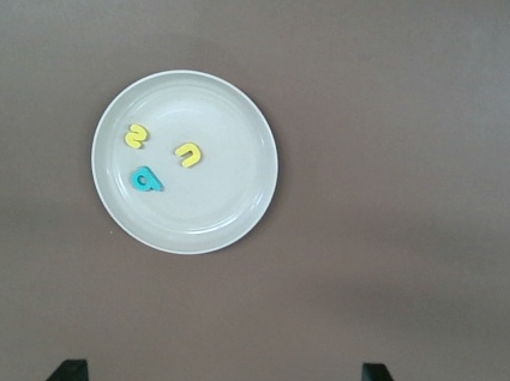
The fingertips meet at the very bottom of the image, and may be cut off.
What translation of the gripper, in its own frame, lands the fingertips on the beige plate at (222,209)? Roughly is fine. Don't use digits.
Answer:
Three centimetres left, one centimetre up, thirty-seven centimetres forward.
